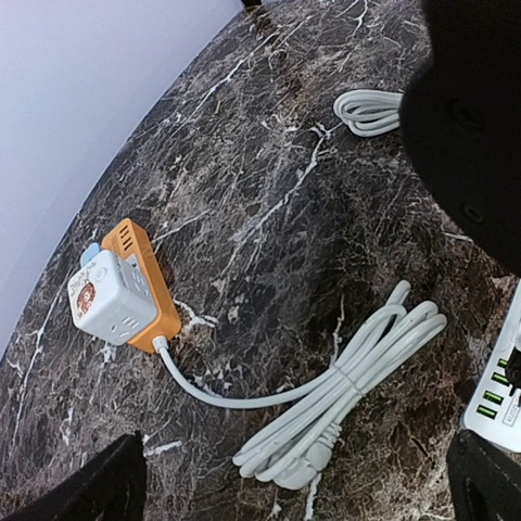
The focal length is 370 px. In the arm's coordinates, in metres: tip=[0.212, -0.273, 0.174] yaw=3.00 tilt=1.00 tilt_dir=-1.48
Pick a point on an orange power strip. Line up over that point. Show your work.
Orange power strip: at (129, 241)
Where the gripper would land: (383, 457)
Offset right in the picture ≈ -0.240 m
Offset up in the picture ≈ 0.214 m
Picture right, in the arm's axes = (cos(yaw), sin(yaw)) = (cos(3.00), sin(3.00)) = (-0.990, 0.141)
Picture up, in the arm's axes = (-sin(yaw), cos(yaw)) = (-0.141, -0.990)
Move = offset right × picture right + offset up × picture up = -0.240 × (-0.990, 0.141) + 0.214 × (-0.141, -0.990) = (0.207, -0.246) m
New position = tip + move = (0.212, -0.273) + (0.207, -0.246) = (0.419, -0.519) m
Length of the move = √(0.207² + (-0.246)²) = 0.322 m
Already lined up (within 0.02 m)? 0.322 ≥ 0.02, so no
